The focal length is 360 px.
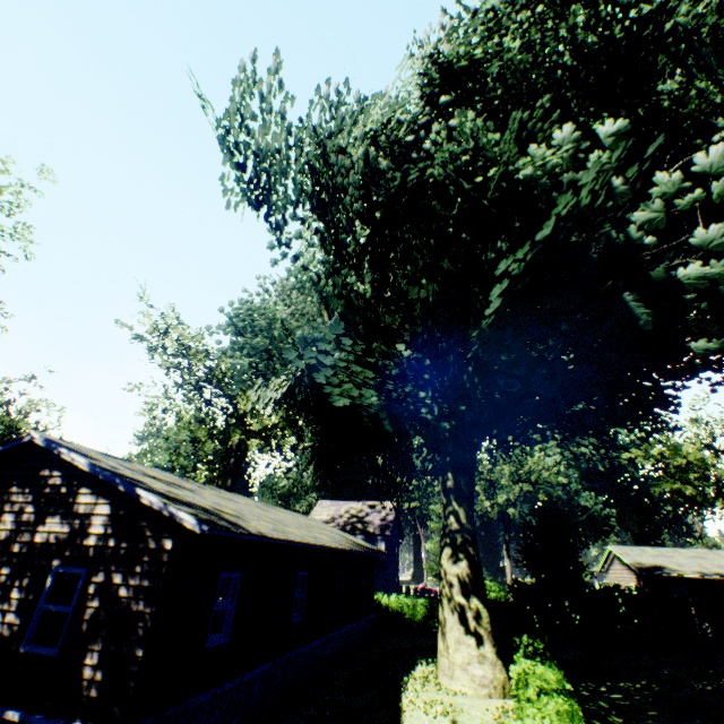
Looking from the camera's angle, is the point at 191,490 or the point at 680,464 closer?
the point at 191,490

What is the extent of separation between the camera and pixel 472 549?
14.1 m

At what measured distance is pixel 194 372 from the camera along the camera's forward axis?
115 feet

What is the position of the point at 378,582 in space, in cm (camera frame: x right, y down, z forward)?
(173, 2323, 3822)

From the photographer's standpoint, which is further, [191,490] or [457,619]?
[457,619]

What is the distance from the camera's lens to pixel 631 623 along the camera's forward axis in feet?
77.8

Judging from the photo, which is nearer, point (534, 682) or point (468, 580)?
point (534, 682)

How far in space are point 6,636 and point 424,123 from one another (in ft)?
51.3

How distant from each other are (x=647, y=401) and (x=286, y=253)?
10.8m

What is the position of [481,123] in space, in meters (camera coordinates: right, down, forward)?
(2.84, -5.66, 8.60)

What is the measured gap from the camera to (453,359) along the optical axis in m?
10.8

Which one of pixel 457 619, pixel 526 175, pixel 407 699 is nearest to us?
pixel 526 175

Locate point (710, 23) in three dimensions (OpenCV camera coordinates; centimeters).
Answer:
(1115, -1082, 1156)

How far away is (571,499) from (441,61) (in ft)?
262

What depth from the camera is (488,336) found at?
9273mm

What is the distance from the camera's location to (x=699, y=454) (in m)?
46.9

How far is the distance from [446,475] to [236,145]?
46.5 feet

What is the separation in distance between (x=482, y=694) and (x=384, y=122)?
17580mm

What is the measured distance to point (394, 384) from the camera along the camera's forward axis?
12.6 m

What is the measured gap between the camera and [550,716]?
7008mm

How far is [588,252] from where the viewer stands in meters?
7.64

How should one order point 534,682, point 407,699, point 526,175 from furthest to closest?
point 407,699 → point 534,682 → point 526,175

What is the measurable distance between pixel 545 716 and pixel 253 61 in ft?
47.5
